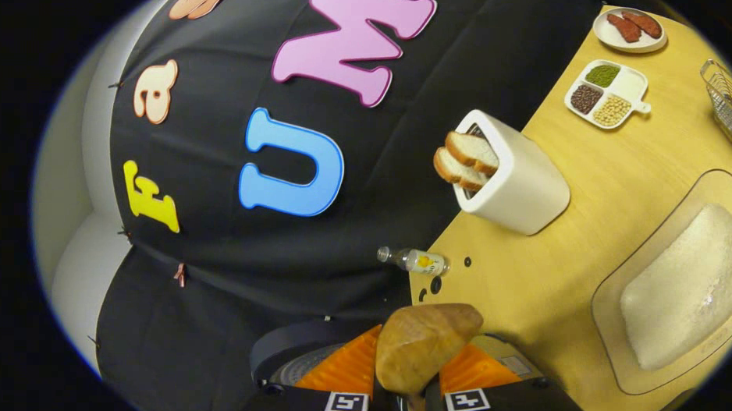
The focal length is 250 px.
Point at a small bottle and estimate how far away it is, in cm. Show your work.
Location: (417, 261)
Edge pixels: (377, 253), (447, 267)
Size in pixels = sqrt((447 - 377)^2 + (267 - 253)^2) = 71 px
Actual size: about 18.9 cm
Distance = focal length * actual size / size in pixels = 250 * 18.9 / 71 = 66.5 cm
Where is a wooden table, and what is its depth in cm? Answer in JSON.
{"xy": [566, 256], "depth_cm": 34.0}
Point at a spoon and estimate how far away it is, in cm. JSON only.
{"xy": [424, 346], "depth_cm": 8.2}
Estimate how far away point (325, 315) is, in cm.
112.3
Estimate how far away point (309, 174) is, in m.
0.66
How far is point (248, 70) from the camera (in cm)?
45.4
